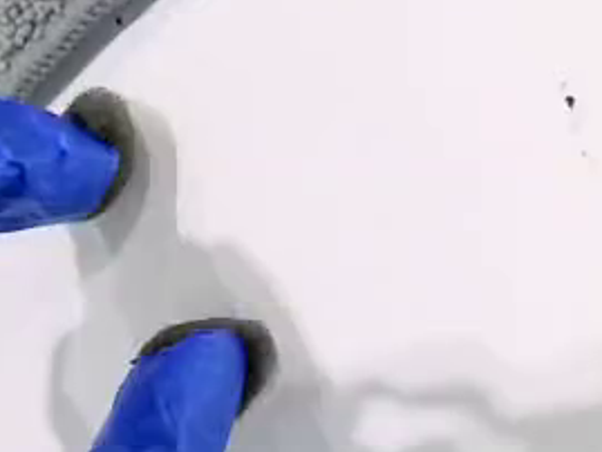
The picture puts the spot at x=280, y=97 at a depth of 15 cm.
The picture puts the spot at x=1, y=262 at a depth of 18 cm.
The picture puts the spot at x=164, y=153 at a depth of 16 cm.
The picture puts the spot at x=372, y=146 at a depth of 14 cm.
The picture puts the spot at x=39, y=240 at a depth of 18 cm.
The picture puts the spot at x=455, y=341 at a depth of 14 cm.
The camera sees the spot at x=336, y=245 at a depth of 15 cm.
